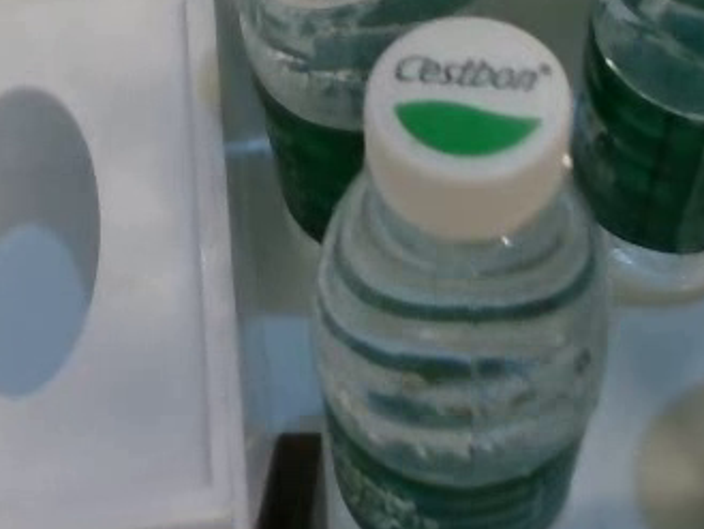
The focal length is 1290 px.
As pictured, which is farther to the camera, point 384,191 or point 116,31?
point 116,31

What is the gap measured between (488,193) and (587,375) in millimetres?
69

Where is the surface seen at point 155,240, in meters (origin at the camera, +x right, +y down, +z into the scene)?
(-0.048, -0.006, 0.319)

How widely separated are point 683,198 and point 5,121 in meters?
0.18

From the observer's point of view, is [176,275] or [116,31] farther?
[116,31]

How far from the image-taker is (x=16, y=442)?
0.30 metres

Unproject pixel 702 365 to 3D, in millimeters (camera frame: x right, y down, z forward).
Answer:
(102, 29, 376)

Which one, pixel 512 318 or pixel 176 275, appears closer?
pixel 512 318

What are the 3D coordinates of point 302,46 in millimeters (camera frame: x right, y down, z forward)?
(-11, -48, 284)

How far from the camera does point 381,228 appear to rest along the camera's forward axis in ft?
0.72

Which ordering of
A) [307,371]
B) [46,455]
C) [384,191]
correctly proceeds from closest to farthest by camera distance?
[384,191], [46,455], [307,371]

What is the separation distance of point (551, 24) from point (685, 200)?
8.0 cm

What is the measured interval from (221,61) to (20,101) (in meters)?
0.06

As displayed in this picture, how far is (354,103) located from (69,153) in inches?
3.88

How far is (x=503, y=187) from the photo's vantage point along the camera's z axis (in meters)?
0.20

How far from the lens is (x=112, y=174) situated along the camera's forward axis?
33.0cm

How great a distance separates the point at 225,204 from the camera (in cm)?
31.9

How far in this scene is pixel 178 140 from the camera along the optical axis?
0.33 meters

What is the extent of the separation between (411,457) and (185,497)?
0.190 feet

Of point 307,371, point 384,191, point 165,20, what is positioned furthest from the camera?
point 307,371

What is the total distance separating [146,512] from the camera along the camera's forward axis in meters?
0.28

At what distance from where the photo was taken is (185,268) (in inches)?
12.36

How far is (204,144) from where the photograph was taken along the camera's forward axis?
1.080ft
